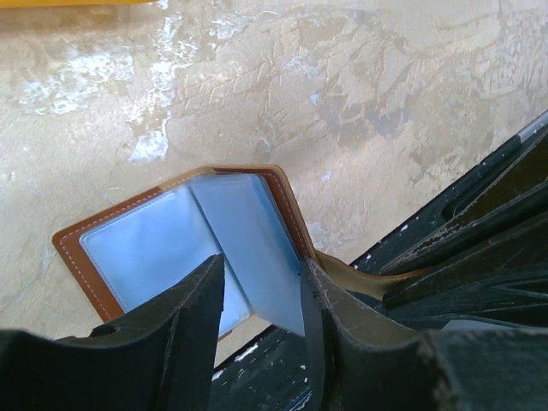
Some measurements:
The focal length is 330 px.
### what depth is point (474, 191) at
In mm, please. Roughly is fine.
Point (474, 191) sits about 301 mm away.

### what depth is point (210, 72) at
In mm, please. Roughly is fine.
Point (210, 72) sits about 191 mm away.

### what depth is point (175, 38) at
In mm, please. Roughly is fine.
Point (175, 38) sits about 181 mm away.

